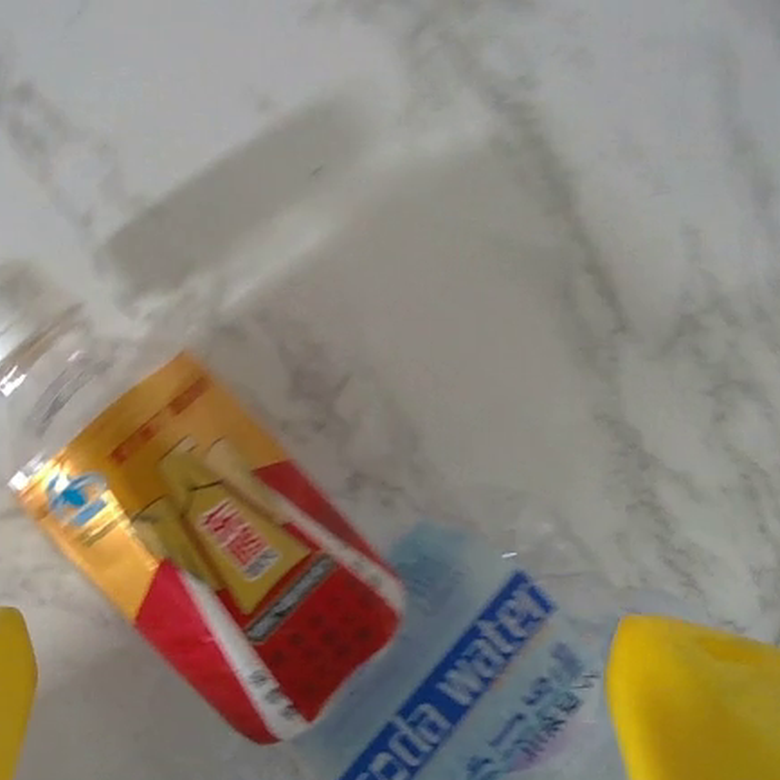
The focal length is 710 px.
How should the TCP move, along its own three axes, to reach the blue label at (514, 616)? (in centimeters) You'd move 5.2 centimeters right, 6.5 centimeters down and 7.3 centimeters forward.
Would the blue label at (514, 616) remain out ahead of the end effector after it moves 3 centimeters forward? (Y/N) Y.
